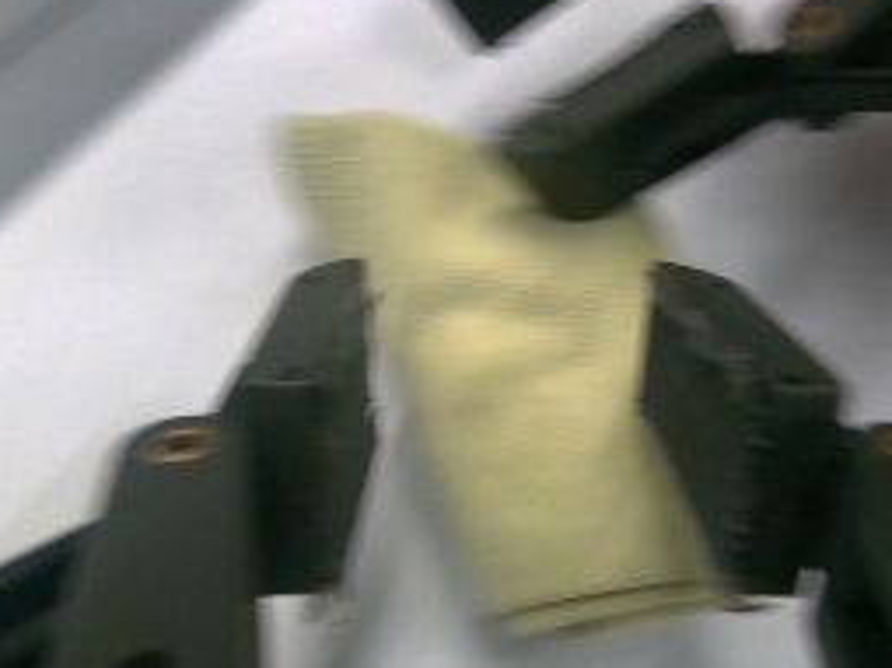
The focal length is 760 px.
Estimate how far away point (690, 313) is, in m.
0.083
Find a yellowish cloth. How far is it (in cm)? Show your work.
Pixel: (512, 288)
Endpoints: (436, 129), (659, 612)
Span in pixels = sqrt((659 - 436)**2 + (612 - 129)**2) = 532 px
True span ~ 7.4 cm
Distance = focal length * true span / span in pixels = 760 * 7.4 / 532 = 10.6 cm
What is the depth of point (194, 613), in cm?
5.1
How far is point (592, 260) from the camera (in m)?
0.109
